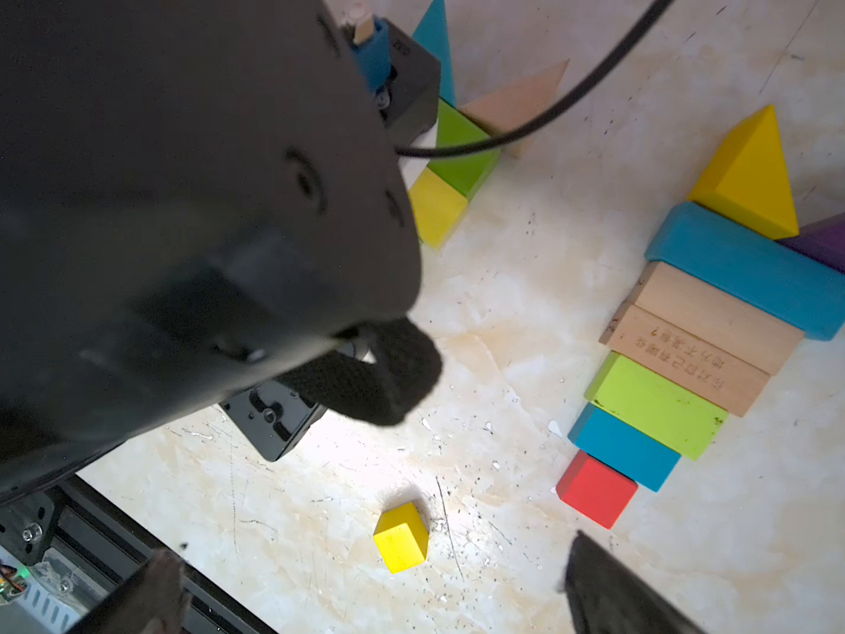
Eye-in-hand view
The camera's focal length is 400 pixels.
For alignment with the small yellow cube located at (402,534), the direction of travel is right.
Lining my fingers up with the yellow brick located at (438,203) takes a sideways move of 3.3 centimeters to the right.
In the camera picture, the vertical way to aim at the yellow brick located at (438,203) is up.
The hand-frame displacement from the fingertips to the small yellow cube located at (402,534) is 1.5 centimeters to the right, 12.1 centimeters down and 10.8 centimeters forward.
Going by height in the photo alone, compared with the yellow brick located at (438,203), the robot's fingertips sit lower.
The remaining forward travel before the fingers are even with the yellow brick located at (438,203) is 16.6 centimeters.
